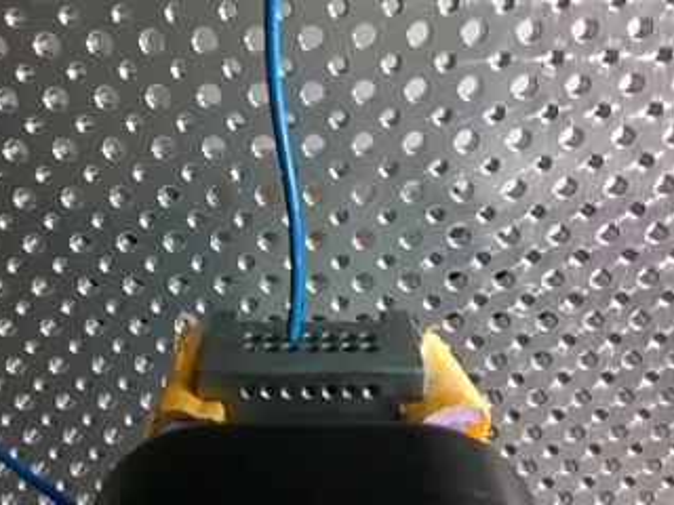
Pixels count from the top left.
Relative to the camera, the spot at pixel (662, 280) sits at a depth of 279 millimetres.
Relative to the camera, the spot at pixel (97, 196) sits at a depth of 258 millimetres.
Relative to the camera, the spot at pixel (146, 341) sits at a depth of 283 millimetres.
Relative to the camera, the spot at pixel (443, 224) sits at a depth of 267 millimetres.
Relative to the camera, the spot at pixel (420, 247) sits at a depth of 270 millimetres.
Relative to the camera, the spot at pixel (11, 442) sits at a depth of 300 millimetres.
